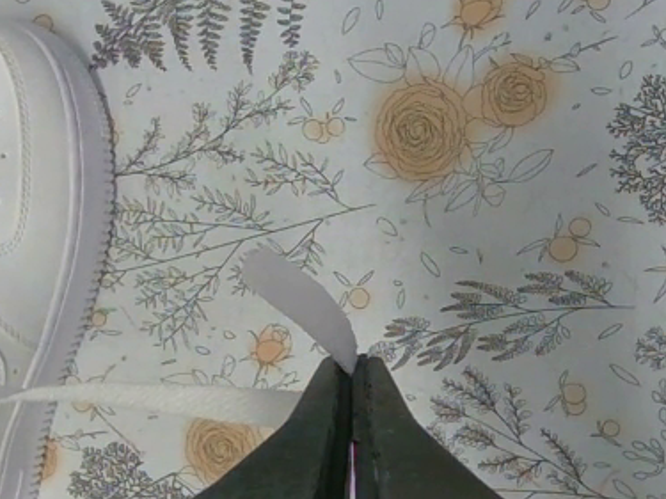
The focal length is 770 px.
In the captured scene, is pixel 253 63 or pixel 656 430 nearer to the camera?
pixel 656 430

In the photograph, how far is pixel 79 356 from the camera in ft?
1.251

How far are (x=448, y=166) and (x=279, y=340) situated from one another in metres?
0.109

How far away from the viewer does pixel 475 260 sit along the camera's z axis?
32.5 cm

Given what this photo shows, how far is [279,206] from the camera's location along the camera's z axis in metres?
0.350

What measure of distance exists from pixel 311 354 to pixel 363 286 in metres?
0.039

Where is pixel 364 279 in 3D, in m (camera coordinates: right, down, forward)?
(0.014, 0.014, 0.339)

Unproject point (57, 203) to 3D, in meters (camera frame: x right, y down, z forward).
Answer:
(-0.121, -0.020, 0.343)

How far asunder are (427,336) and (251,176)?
107 mm

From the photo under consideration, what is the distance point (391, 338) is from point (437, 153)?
0.082 meters

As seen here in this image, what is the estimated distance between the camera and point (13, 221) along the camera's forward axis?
333 mm

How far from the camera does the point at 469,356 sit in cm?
32.6

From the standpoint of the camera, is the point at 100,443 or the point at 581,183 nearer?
the point at 581,183

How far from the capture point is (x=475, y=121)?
324 mm

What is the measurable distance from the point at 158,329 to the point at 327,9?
0.167 metres

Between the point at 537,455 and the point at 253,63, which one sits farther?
the point at 253,63

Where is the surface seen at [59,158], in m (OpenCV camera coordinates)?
(-0.120, -0.040, 0.343)

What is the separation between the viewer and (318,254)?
344mm

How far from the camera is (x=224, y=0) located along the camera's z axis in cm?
35.5

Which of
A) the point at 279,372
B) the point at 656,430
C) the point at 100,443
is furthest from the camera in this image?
the point at 100,443

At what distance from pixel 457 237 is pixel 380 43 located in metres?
0.090

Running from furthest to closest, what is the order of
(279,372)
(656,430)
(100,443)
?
(100,443) > (279,372) > (656,430)

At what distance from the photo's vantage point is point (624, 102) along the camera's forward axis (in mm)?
306
